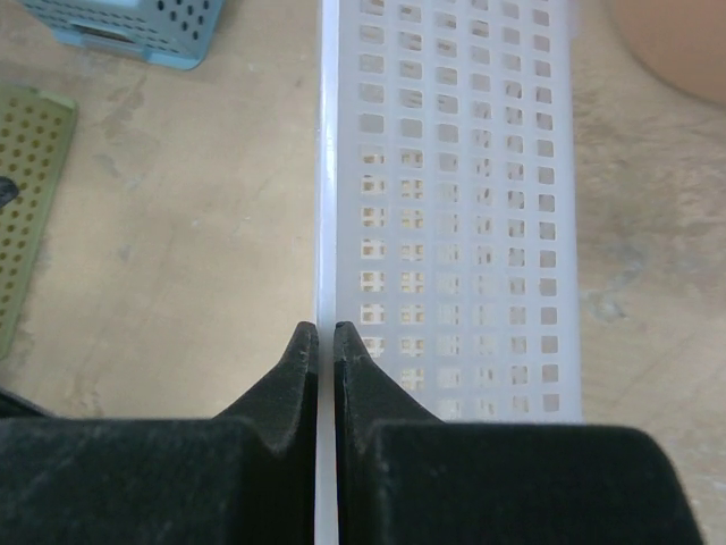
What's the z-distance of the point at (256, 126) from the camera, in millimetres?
439

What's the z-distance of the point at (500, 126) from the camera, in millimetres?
195

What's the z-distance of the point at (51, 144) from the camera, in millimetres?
486

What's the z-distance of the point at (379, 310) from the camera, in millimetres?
170

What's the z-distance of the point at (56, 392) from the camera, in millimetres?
479

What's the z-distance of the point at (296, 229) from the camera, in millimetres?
420

